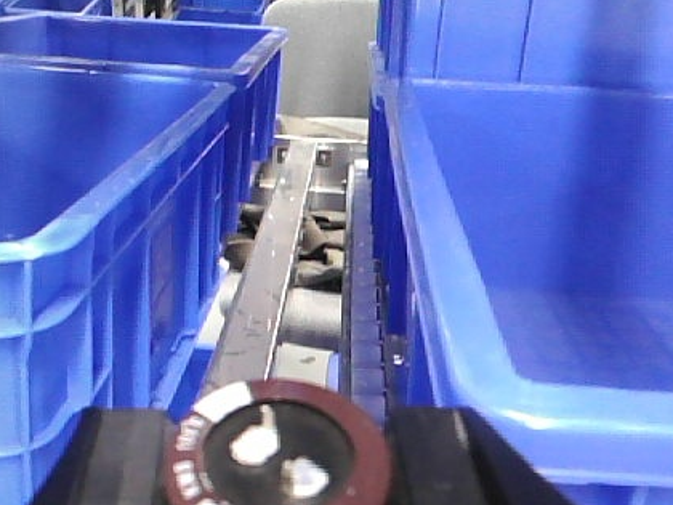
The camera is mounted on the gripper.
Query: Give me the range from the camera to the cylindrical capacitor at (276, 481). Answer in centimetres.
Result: 9.3 cm
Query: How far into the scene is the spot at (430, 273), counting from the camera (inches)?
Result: 9.7 in
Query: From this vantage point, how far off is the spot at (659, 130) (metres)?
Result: 0.593 m
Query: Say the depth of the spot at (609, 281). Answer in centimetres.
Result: 63.5 cm
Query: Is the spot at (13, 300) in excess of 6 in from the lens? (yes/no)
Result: yes
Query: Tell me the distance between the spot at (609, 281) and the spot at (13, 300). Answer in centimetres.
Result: 49.9 cm
